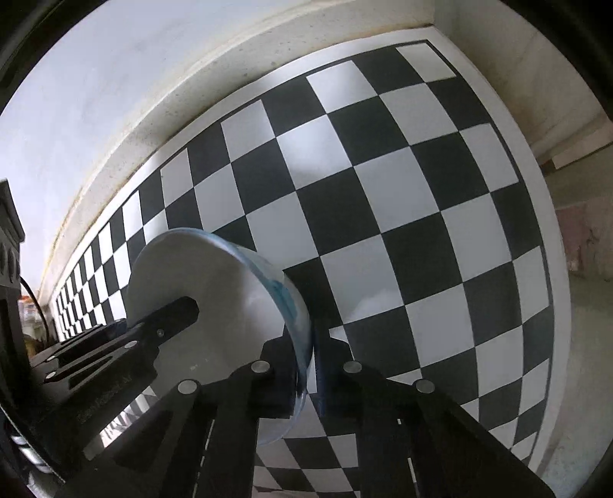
how far away is the surface at [200, 359] from the camera in this shot
0.148 m.
Which of the surface at [181, 415] or the surface at [397, 221] is the shorter distance from the camera?
The surface at [181, 415].
Calculate the distance from the surface at [397, 221] to the surface at [405, 239].
0.012 m.
Estimate how far from the lens the surface at [295, 57] is.
0.140 m.
how far away is the surface at [200, 359] from the surface at [181, 415]
0.108 m.
what depth is the surface at [395, 90] at
0.126 m.
What's the depth of the surface at [405, 239] in this frame?
0.133 m.
